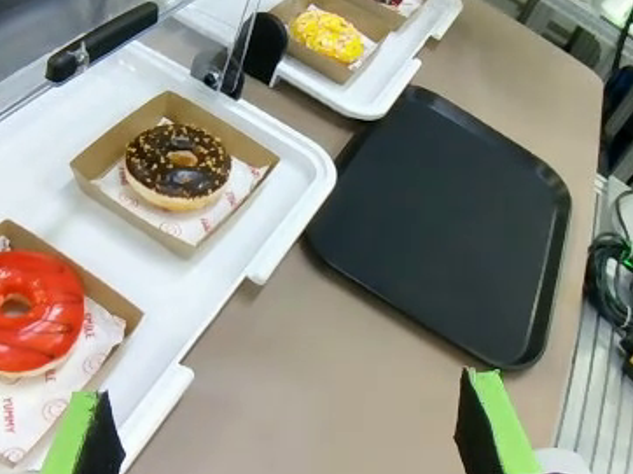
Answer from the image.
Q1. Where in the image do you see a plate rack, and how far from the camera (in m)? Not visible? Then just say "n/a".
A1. n/a

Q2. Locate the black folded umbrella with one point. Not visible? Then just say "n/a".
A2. n/a

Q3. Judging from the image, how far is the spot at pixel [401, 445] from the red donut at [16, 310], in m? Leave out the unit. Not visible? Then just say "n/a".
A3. 0.304

